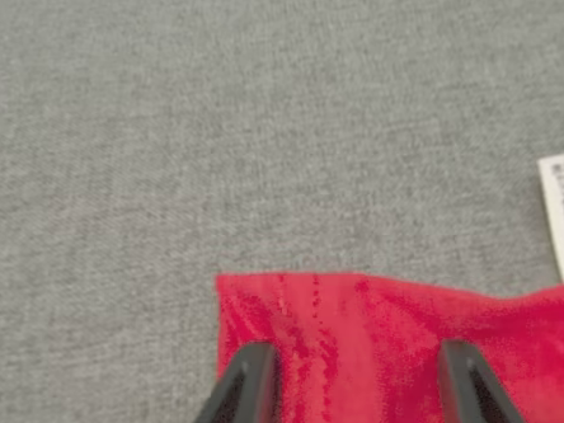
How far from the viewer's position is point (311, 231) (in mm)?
121

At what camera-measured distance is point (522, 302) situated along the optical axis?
10.0cm

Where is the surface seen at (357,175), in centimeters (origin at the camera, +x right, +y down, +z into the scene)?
(1.6, -0.7, 12.9)

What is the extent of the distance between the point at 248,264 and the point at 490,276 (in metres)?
0.04

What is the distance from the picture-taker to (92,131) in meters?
0.16

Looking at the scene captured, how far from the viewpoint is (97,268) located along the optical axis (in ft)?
0.41

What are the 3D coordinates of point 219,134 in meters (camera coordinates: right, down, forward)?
(-0.013, -0.017, 0.146)

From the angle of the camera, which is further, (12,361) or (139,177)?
(139,177)

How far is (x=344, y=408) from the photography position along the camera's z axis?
0.10 m

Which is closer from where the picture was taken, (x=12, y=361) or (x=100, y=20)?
(x=12, y=361)

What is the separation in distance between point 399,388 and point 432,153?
0.05 meters

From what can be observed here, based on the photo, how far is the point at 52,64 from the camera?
180 mm

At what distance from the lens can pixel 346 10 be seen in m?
0.17

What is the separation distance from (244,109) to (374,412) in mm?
81

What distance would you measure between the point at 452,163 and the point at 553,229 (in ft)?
0.09

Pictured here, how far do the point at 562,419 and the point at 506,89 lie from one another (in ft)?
0.25

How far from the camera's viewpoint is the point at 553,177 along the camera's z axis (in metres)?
0.11

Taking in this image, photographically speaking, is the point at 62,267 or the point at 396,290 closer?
the point at 396,290

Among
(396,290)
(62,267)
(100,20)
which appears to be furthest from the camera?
(100,20)

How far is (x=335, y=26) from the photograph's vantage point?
168mm

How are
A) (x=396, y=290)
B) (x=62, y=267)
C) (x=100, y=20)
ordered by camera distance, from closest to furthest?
(x=396, y=290)
(x=62, y=267)
(x=100, y=20)

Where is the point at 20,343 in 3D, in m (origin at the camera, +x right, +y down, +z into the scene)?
(-0.047, 0.024, 0.119)
